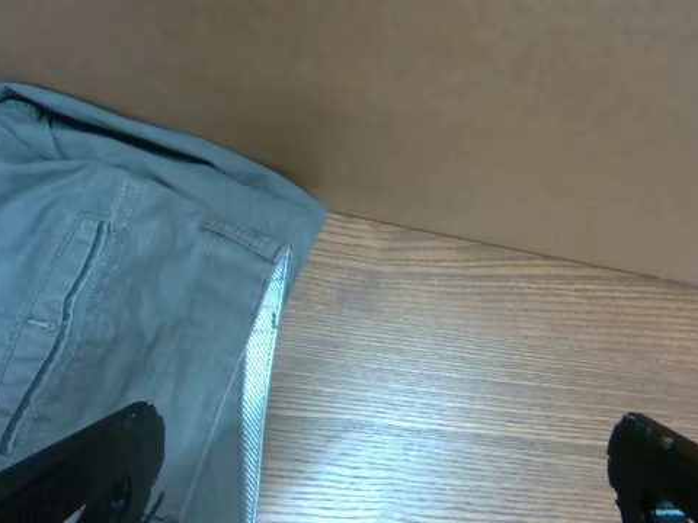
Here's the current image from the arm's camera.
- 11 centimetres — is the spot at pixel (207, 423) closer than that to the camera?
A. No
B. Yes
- A
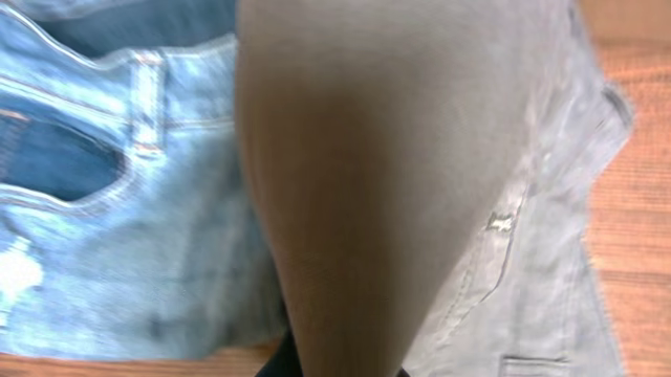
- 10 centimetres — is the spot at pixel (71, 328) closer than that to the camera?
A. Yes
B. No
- B
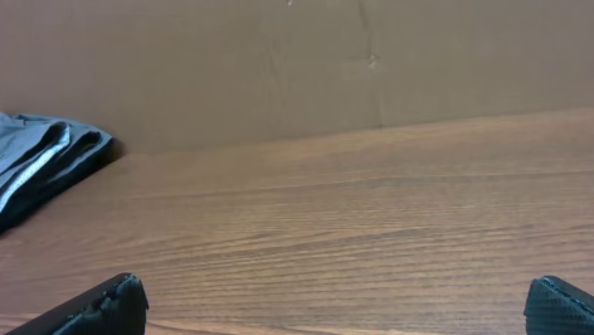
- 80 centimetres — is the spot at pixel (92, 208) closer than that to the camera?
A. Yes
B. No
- A
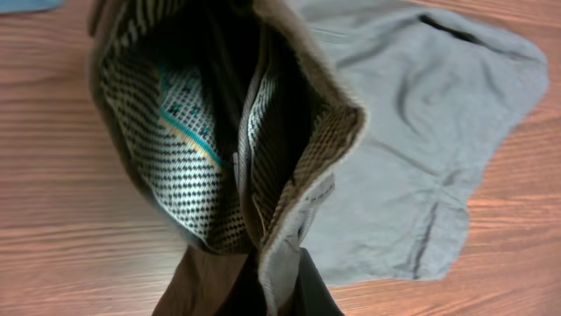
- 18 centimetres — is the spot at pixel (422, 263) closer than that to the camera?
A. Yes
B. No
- B
